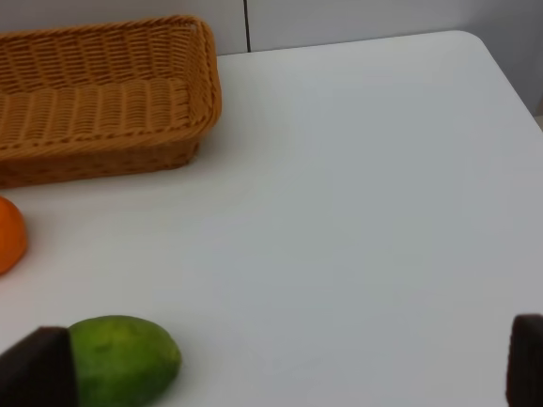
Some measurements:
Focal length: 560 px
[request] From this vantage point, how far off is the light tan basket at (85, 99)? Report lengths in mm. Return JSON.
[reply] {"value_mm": 603}
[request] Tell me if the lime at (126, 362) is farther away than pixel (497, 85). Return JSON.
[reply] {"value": false}
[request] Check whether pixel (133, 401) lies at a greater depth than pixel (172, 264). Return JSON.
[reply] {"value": false}
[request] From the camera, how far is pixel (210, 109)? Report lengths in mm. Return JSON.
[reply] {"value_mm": 476}
